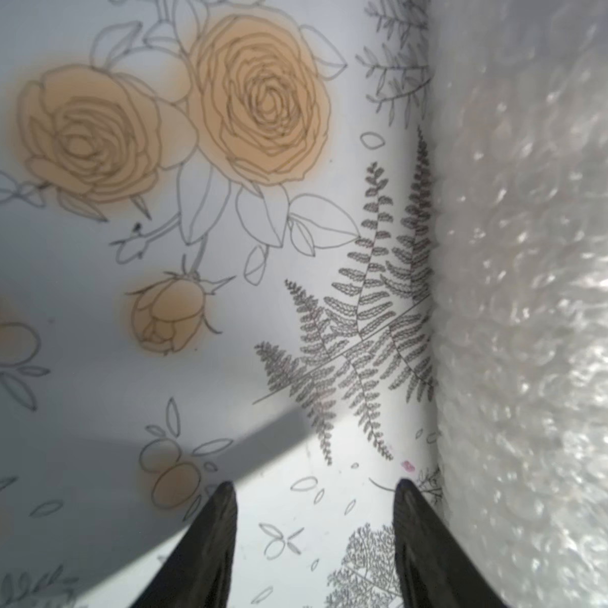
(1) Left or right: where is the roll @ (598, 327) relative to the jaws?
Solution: right
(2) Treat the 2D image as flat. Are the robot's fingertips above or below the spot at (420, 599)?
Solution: above
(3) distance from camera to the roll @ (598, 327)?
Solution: approx. 7.9 centimeters
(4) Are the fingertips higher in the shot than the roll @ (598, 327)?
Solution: no
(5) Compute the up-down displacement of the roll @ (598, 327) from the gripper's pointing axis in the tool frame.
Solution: up: 4.7 centimeters
